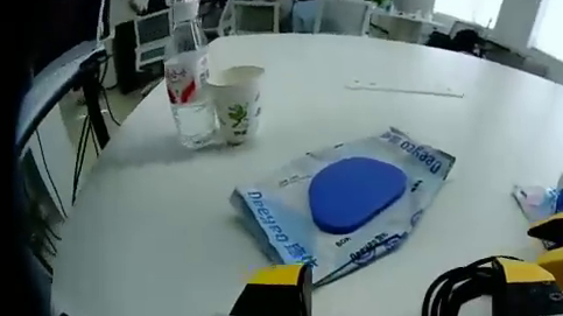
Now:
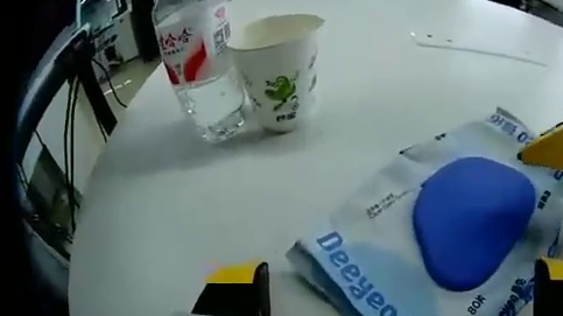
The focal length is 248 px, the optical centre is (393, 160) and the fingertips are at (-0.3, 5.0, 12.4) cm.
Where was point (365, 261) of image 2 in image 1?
[273, 208]
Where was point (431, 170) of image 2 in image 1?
[327, 164]
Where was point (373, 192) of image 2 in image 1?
[284, 173]
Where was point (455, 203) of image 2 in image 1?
[338, 182]
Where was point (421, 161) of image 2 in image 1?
[321, 159]
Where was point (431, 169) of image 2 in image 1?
[327, 163]
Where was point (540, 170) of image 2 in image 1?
[418, 167]
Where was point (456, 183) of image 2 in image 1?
[343, 172]
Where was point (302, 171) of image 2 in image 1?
[247, 165]
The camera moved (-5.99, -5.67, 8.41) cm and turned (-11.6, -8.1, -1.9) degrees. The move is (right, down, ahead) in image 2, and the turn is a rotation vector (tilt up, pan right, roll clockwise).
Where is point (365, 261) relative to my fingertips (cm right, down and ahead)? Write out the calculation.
In image 1: (273, 208)
Lens distortion: significant, but it mostly cancels in the depth
Corrected for the turn = (273, 208) rotated by (11.6, 8.1, 1.9) degrees = (315, 153)
Shift in y = 153 - 261 = -108 px
Pixels from centre = 153 - 160 = -7 px
Depth = (focal length * move down - pixels from centre * move ahead) / shift = (248 * (-5.67) - (-7) * 8.41) / (-108) = (-1406.16 - (-58.87)) / (-108) = -1347.29 / (-108) = 12.5 cm
Right of the camera: about -1.5 cm
Down from the camera: about 5.4 cm
From the fingertips = (right, down, depth) - fingertips = (-1.5, 5.4, 12.5) - (-0.3, 5.0, 12.4) = (-1.2, 0.4, 0.1) cm
Between the fingers? yes
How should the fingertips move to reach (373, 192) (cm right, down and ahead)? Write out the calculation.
In image 1: (284, 173)
Lens distortion: small
Corrected for the turn = (284, 173) rotated by (11.6, 8.1, 1.9) degrees = (323, 120)
Shift in y = 120 - 192 = -72 px
Pixels from centre = 120 - 160 = -40 px
Depth = (focal length * move down - pixels from centre * move ahead) / shift = (248 * (-5.67) - (-40) * 8.41) / (-72) = (-1406.16 - (-336.4)) / (-72) = -1069.76 / (-72) = 14.9 cm
Right of the camera = (x - centre x) * depth / focal length = (373 - 393) * 14.9 / 248 = -1.2 cm
Down from the camera = (y - centre y) * depth / focal length = (192 - 160) * 14.9 / 248 = 1.9 cm
From the fingertips = (right, down, depth) - fingertips = (-1.2, 1.9, 14.9) - (-0.3, 5.0, 12.4) = (-0.9, -3.1, 2.5) cm
Between the fingers? no
